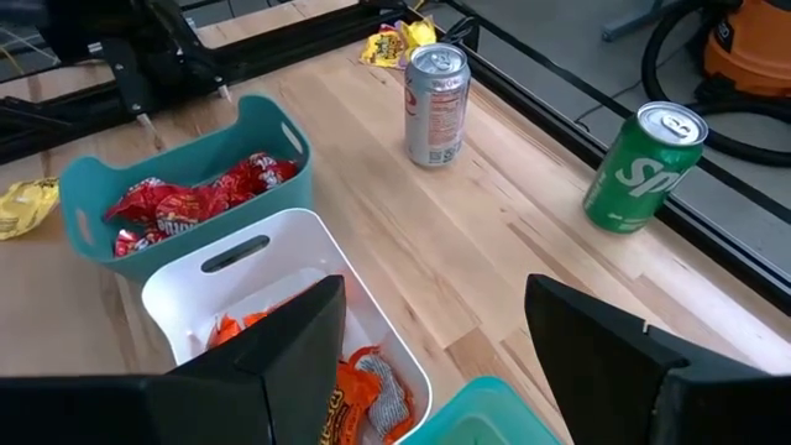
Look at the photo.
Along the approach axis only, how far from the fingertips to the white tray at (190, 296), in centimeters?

Looks like 18.3 centimeters.

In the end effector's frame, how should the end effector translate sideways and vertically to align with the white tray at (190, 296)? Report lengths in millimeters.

You'd move 182 millimeters to the left and 112 millimeters down.

